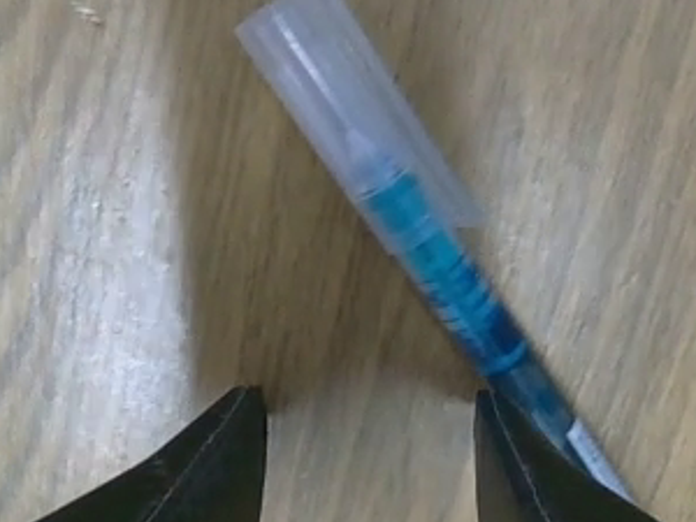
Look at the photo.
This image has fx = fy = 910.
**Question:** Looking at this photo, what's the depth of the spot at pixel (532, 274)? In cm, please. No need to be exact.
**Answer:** 15 centimeters.

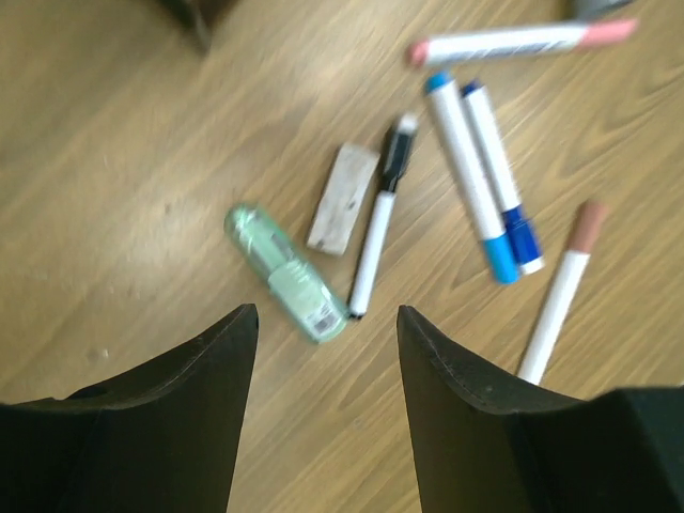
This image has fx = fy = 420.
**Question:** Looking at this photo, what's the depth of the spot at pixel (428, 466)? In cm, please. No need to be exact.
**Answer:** 9 centimeters.

